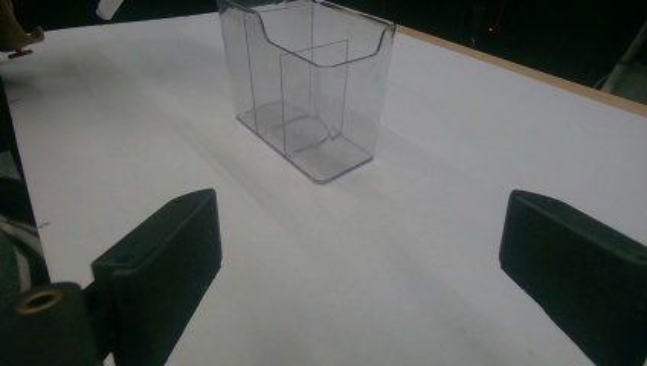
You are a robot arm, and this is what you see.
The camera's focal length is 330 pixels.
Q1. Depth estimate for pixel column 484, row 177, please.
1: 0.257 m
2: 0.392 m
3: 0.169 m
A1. 1

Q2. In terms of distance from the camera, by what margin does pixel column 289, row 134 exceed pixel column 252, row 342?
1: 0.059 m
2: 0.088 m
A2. 2

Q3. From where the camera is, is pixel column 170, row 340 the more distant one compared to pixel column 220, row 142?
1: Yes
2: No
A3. 2

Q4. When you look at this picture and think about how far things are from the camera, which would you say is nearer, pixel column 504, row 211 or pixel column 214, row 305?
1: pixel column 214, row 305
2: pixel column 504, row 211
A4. 1

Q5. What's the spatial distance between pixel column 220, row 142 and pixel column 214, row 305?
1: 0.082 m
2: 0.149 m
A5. 2

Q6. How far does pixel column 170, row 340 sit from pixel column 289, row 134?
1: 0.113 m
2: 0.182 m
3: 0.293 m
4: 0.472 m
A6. 2

